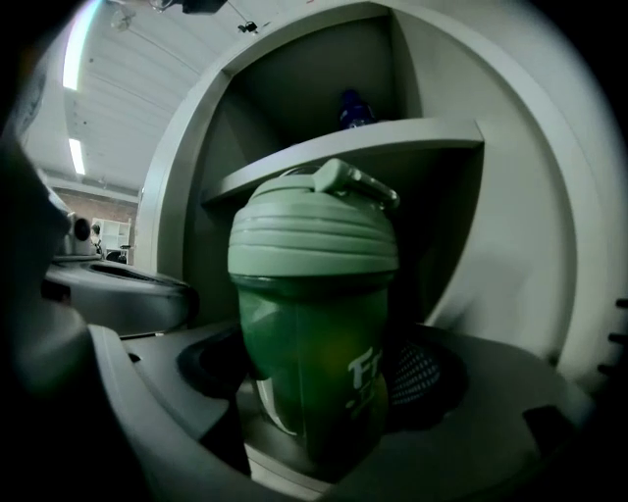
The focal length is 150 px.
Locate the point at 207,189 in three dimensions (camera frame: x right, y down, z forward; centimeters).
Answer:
(-13.6, -7.6, 15.6)

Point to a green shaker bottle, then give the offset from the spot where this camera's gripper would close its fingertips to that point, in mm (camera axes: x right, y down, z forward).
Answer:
(315,323), offset (7, -19, -42)

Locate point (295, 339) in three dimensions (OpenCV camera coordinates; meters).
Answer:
(-0.009, 0.043, 0.065)

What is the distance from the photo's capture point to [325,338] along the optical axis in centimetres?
6.5

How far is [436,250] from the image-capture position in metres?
0.172

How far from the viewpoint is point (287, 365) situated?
65mm

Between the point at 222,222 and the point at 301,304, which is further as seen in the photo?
the point at 222,222

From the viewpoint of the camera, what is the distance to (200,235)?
161mm

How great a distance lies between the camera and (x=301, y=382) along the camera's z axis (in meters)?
0.065

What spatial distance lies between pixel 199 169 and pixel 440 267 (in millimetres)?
341

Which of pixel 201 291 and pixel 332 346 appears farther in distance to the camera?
pixel 201 291

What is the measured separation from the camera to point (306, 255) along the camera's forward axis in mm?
62

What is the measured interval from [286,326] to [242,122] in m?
0.331

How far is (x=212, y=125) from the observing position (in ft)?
0.490

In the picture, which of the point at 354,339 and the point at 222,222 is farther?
the point at 222,222

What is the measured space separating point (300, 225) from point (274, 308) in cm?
4.1

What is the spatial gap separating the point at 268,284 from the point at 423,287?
258 millimetres

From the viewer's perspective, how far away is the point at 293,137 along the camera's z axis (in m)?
0.328
